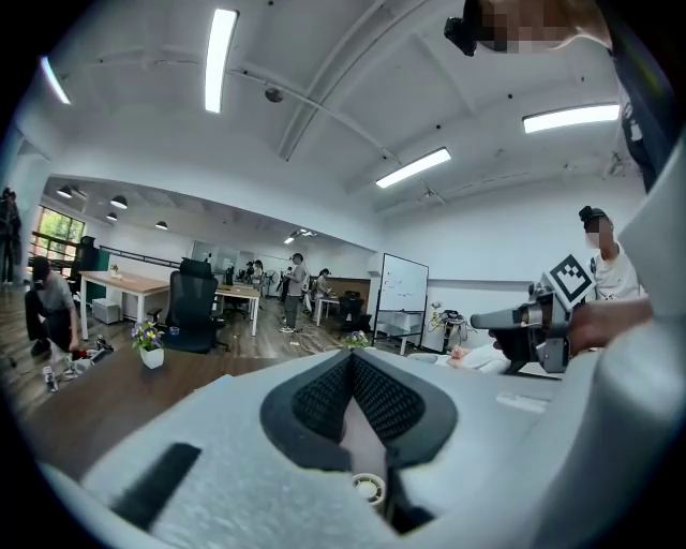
Question: Is pixel (282, 264) more in the foreground than pixel (424, 295)?
Answer: no

Question: How far from the camera would you say pixel (278, 266) is?
Answer: Looks like 16.5 feet.

Question: What's the distance from my viewpoint to pixel (344, 234)?
Answer: Roughly 11.5 feet.

